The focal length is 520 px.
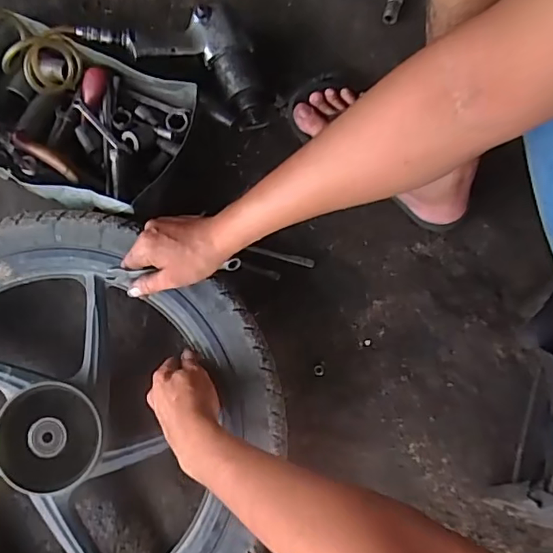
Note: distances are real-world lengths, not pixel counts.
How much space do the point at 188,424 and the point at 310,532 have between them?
18.5cm

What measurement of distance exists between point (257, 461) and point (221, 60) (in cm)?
54.6

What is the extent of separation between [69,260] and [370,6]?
61.4 centimetres

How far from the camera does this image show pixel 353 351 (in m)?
0.733

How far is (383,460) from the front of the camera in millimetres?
704

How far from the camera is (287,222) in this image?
538mm

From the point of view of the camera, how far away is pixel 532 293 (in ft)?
2.513

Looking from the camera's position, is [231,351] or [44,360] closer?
[231,351]

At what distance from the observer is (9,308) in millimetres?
690

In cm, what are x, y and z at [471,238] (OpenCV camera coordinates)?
(27.4, -5.5, 77.9)

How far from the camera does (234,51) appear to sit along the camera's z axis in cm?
73.8

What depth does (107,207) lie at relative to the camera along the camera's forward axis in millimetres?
656

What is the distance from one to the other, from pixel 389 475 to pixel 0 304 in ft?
1.855

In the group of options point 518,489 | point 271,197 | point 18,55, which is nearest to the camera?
point 271,197

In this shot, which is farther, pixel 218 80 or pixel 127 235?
pixel 218 80

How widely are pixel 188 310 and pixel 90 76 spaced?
370 mm

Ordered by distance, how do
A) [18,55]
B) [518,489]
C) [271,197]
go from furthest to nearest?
[18,55] → [518,489] → [271,197]

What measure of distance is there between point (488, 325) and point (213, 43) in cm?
55.1

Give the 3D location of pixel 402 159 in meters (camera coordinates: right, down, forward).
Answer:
(0.101, -0.096, 0.439)

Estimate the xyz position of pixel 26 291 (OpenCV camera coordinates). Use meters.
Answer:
(-0.350, 0.020, 0.699)

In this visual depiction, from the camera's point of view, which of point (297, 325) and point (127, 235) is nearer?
point (127, 235)

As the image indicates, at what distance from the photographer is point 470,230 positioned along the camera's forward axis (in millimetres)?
780

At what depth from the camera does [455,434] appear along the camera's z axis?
71.3 centimetres
